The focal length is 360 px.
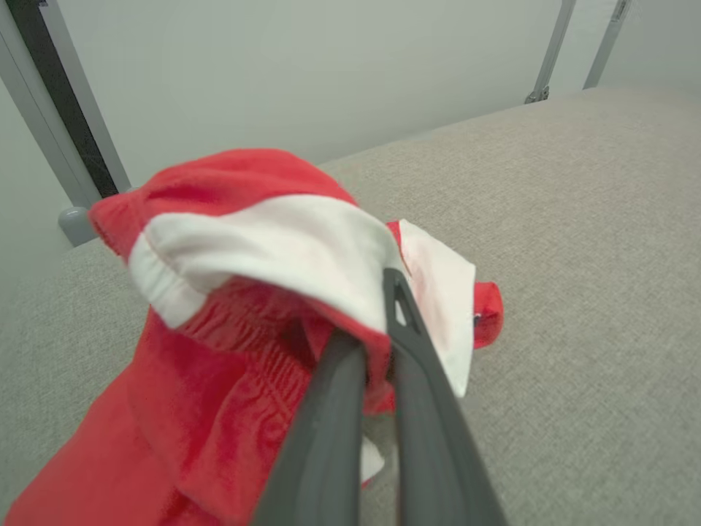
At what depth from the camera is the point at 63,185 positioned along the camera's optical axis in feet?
1.502

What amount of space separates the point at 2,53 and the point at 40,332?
0.318 m

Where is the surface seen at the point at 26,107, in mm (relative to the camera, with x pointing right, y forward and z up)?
(-350, 395, 168)

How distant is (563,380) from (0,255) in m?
0.615

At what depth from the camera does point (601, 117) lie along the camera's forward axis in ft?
1.453

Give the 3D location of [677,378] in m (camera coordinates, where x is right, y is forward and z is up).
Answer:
(0.175, 0.171, -0.062)

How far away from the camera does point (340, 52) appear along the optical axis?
22.05 inches

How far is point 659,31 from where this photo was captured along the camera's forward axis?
712 mm

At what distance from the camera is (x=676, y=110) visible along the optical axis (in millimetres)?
475

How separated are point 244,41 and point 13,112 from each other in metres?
0.271

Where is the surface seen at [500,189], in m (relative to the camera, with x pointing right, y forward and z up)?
(0.135, 0.311, 0.067)

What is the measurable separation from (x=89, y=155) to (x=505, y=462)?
55.0cm

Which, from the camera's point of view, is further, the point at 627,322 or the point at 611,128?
the point at 611,128

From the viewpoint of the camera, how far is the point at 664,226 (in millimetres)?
264

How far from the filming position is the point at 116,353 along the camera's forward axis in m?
0.208

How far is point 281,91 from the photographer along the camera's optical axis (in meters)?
0.545

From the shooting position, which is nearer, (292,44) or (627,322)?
(627,322)

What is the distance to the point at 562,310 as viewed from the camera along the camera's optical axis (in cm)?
20.6

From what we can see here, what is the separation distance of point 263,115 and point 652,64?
898 mm

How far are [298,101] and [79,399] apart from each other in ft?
1.655

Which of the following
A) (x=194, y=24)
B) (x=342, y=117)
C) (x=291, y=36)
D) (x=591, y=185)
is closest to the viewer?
(x=591, y=185)

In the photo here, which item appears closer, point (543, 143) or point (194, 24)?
point (543, 143)

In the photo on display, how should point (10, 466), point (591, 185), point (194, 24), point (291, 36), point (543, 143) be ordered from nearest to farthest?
point (10, 466)
point (591, 185)
point (543, 143)
point (194, 24)
point (291, 36)
